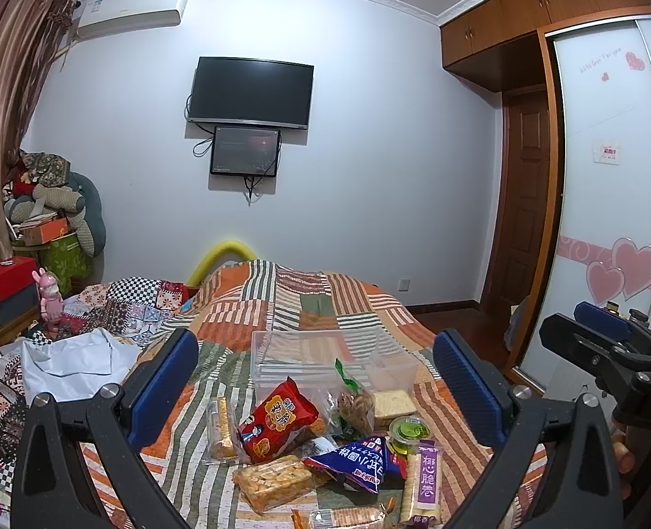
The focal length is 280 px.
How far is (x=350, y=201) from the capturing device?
1791mm

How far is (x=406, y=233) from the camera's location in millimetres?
1968

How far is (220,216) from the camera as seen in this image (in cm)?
159.9

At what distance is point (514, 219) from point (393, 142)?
115.7cm

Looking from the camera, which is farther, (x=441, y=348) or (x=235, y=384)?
(x=235, y=384)

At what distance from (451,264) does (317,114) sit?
1.537 meters

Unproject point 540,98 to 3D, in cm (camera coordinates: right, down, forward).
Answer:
(167.9, -123.8, 142.3)

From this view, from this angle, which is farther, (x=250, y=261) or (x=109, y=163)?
(x=109, y=163)

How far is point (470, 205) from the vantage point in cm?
206.1

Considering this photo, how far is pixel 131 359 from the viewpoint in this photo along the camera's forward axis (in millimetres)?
620

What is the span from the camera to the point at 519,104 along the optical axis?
1654mm

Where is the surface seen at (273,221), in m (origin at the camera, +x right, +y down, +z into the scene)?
(-0.316, -0.258, 1.697)

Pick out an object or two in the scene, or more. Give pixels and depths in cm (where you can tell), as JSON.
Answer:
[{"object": "green jelly cup", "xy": [410, 432], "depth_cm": 30.3}, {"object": "purple-labelled roll pack", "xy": [422, 482], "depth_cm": 22.3}, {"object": "blue bag", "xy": [353, 462], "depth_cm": 24.1}, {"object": "red bag", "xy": [278, 418], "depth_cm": 30.0}, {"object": "wardrobe", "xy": [612, 181]}, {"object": "clear plastic bin", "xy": [329, 353]}]

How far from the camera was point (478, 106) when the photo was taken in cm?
186.1

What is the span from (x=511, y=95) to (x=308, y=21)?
5.733 feet

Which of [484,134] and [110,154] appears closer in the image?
[110,154]

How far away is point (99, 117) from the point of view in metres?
1.185

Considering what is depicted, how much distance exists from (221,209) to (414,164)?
4.355ft
